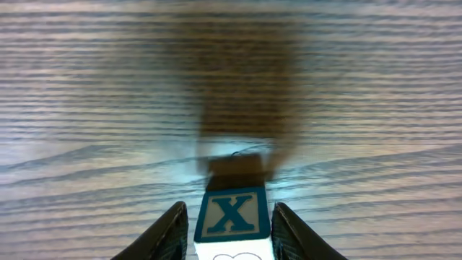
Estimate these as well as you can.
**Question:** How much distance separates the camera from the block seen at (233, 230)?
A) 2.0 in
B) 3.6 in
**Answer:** B

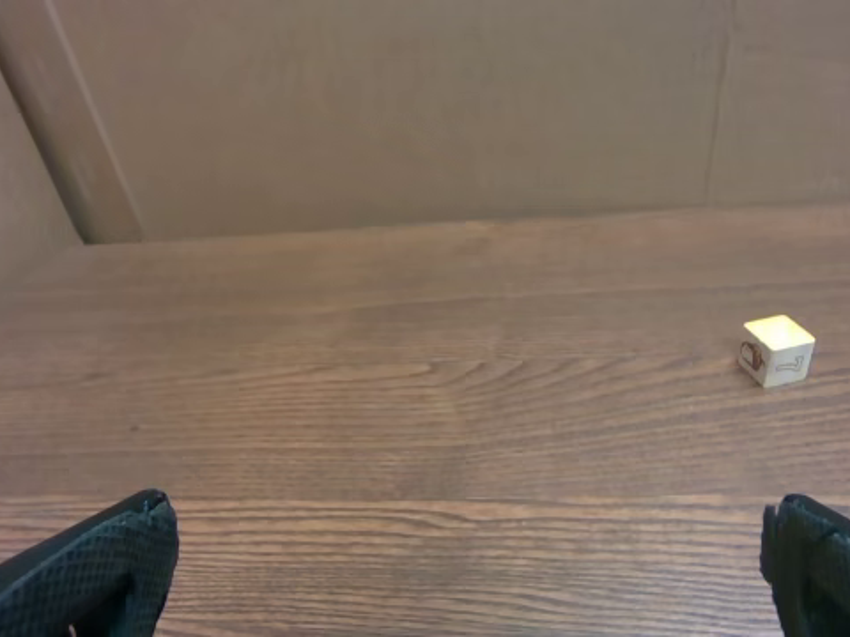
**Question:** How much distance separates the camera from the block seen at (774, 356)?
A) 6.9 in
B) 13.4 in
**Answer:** B

